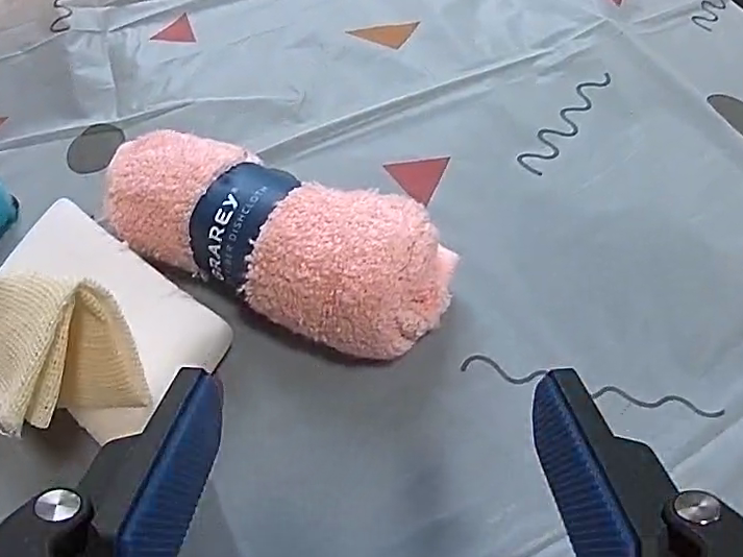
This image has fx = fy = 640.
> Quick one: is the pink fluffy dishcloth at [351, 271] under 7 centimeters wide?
yes
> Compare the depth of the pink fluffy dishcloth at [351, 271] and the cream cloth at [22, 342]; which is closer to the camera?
The cream cloth is the nearer one.
